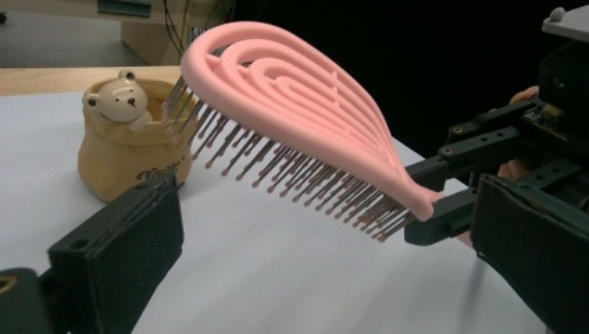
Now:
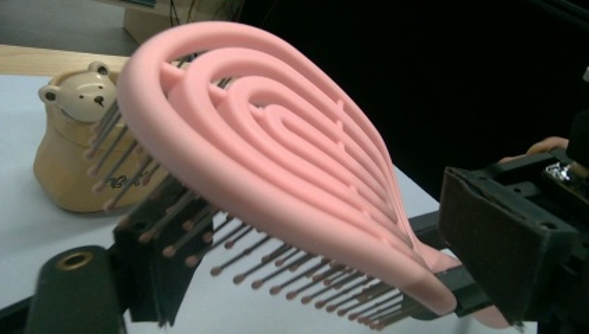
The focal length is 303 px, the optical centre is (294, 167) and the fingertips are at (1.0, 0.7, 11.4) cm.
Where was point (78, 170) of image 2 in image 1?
[117, 166]
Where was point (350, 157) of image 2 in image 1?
[344, 112]
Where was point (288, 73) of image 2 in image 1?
[291, 54]
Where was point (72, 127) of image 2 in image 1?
[110, 128]
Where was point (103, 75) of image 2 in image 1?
[131, 80]
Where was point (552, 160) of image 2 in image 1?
[530, 106]
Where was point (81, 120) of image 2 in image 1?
[118, 121]
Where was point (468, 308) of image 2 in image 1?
[457, 228]
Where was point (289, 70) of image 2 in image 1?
[291, 51]
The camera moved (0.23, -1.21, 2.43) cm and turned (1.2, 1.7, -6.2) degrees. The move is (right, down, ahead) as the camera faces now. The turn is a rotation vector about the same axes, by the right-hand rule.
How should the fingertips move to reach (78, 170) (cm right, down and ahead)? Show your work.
Same point in image 1: (117, 166)
Lens distortion: small
With the camera's turn undone = (117, 166) rotated by (-1.2, -1.7, 6.2) degrees = (106, 152)
Disparity in x = 106 - 78 = 28 px
Pixels from centre = 106 - 294 = -188 px
Depth = (focal length * move right - pixels from centre * move ahead) / disparity = (303 * 0.23 - (-188) * 2.43) / 28 = (69.69 - (-456.84)) / 28 = 526.53 / 28 = 18.8 cm
Right of the camera ≈ -13.6 cm
Down from the camera ≈ 0.2 cm
From the fingertips = (right, down, depth) - fingertips = (-13.6, 0.2, 18.8) - (1.0, 0.7, 11.4) = (-14.6, -0.5, 7.4) cm
Between the fingers? no
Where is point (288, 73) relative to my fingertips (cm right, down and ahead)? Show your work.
Same point in image 1: (291, 54)
Lens distortion: small
With the camera's turn undone = (291, 54) rotated by (-1.2, -1.7, 6.2) degrees = (294, 61)
Disparity in y = 61 - 73 = -12 px
Pixels from centre = 61 - 167 = -106 px
Depth = (focal length * move down - pixels from centre * move ahead) / disparity = (303 * (-1.21) - (-106) * 2.43) / (-12) = (-366.63 - (-257.58)) / (-12) = -109.05 / (-12) = 9.1 cm
Right of the camera = (x - centre x) * depth / focal length = (288 - 294) * 9.1 / 303 = -0.2 cm
Down from the camera = (y - centre y) * depth / focal length = (73 - 167) * 9.1 / 303 = -2.8 cm
From the fingertips = (right, down, depth) - fingertips = (-0.2, -2.8, 9.1) - (1.0, 0.7, 11.4) = (-1.2, -3.5, -2.3) cm
Between the fingers? no
